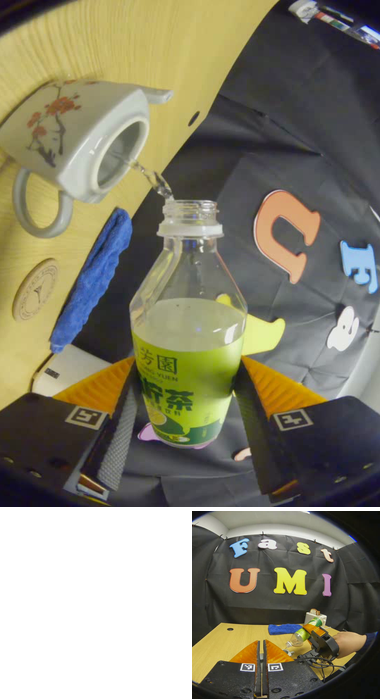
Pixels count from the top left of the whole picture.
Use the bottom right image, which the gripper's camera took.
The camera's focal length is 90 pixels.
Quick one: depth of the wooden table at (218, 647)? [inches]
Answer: 10.7
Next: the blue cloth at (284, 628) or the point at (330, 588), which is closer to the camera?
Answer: blue cloth at (284, 628)
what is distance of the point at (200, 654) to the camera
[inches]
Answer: 6.0
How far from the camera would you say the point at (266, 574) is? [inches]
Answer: 29.6
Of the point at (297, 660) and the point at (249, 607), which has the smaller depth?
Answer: point at (297, 660)
